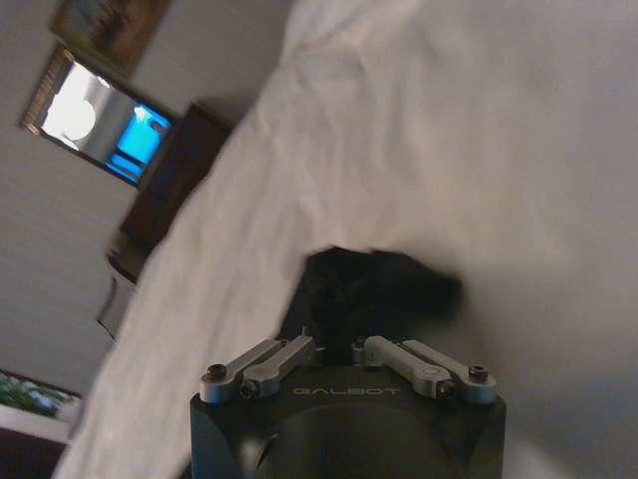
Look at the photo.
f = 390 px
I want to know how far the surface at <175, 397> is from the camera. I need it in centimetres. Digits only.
47.4
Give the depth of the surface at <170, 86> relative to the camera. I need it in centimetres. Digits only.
322.0
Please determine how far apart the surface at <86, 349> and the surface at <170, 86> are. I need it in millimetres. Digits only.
2732
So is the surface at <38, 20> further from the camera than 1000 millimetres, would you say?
yes
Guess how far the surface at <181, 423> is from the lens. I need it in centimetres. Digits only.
42.7
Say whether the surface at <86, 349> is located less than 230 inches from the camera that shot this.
yes
